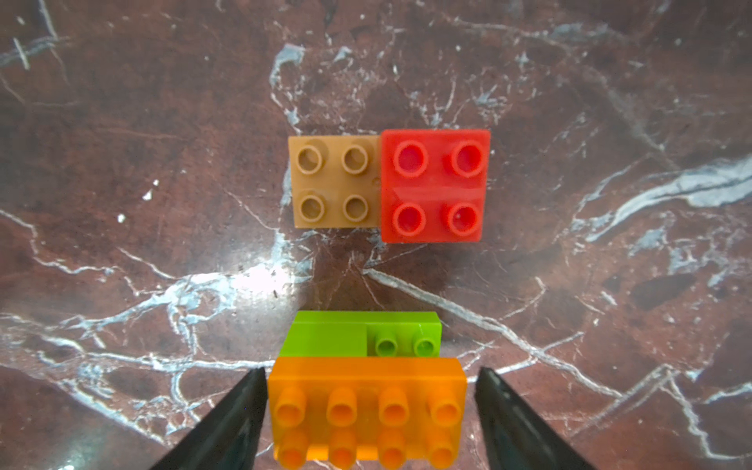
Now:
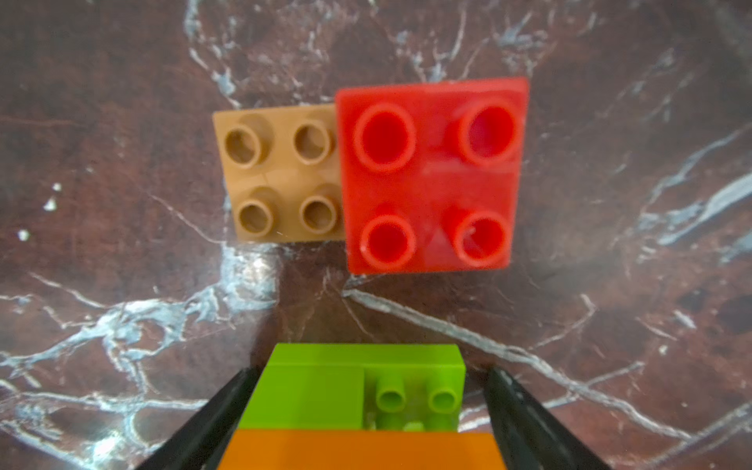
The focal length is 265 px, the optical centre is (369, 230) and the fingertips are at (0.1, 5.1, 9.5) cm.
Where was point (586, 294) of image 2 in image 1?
[539, 277]
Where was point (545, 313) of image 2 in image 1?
[510, 291]
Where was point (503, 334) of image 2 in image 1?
[480, 307]
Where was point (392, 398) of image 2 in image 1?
[388, 348]
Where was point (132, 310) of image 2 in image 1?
[196, 281]
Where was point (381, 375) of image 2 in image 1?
[380, 330]
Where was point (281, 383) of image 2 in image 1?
[305, 334]
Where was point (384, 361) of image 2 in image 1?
[382, 320]
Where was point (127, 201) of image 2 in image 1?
[207, 195]
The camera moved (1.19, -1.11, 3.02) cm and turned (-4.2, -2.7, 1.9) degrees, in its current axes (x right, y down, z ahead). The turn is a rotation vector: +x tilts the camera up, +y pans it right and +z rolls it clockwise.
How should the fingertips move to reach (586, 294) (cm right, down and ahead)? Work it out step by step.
Match in image 1: (539, 277)
Lens distortion: small
Without the rotation = (539, 277) rotated by (4.2, 2.7, -1.9) degrees = (557, 252)
Parallax in y = 252 − 294 = -42 px
Pixels from centre = 252 − 230 = 22 px
Depth = (focal length × move down − pixels from centre × move ahead) ÷ parallax = (265 × (-1.11) − 22 × 3.02) ÷ (-42) = (-294.15 − 66.44) ÷ (-42) = -360.59 ÷ (-42) = 8.6 cm
Right of the camera ≈ 7.1 cm
Down from the camera ≈ 1.9 cm
Offset = (right, down, depth) − fingertips = (7.1, 1.9, 8.6) − (0.1, 5.1, 9.5) = (7.0, -3.2, -0.9) cm
Between the fingers? no
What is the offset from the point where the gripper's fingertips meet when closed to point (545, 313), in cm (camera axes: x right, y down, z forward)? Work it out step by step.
Match in image 1: (510, 291)
Lens distortion: small
Without the rotation = (510, 291) rotated by (4.2, 2.7, -1.9) degrees = (526, 267)
Parallax in y = 267 − 313 = -46 px
Pixels from centre = 267 − 230 = 37 px
Depth = (focal length × move down − pixels from centre × move ahead) ÷ parallax = (265 × (-1.11) − 37 × 3.02) ÷ (-46) = (-294.15 − 111.74) ÷ (-46) = -405.89 ÷ (-46) = 8.8 cm
Right of the camera ≈ 5.9 cm
Down from the camera ≈ 2.6 cm
Offset = (right, down, depth) − fingertips = (5.9, 2.6, 8.8) − (0.1, 5.1, 9.5) = (5.8, -2.5, -0.7) cm
Between the fingers? no
